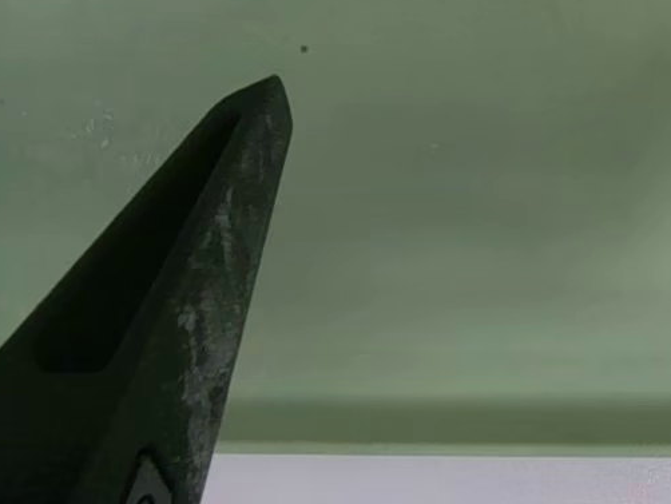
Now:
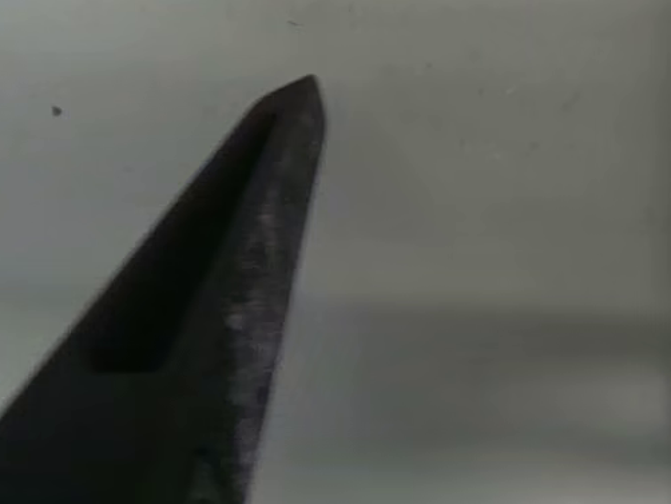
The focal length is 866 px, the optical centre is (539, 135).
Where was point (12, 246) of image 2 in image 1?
hidden
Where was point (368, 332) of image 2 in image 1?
[541, 197]
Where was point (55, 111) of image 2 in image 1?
[303, 48]
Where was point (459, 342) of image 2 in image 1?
[609, 201]
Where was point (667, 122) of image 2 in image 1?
out of view
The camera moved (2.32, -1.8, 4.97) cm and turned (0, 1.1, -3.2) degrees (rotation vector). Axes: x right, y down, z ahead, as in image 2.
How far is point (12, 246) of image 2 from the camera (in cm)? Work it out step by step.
In image 1: hidden, so can't triangulate
Depth ≈ 13.9 cm
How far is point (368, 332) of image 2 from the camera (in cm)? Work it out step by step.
In image 1: (541, 197)
Lens distortion: small
With the camera's turn undone = (541, 197) rotated by (0, -1.1, 3.2) degrees = (521, 197)
Disparity in x = 521 - 368 = 153 px
Pixels from centre = 521 - 539 = -18 px
Depth = (focal length · move right - pixels from centre · move ahead) / disparity = (866 · 2.32 - (-18) · 4.97) / 153 = (2009.12 - (-89.46)) / 153 = 2098.58 / 153 = 13.7 cm
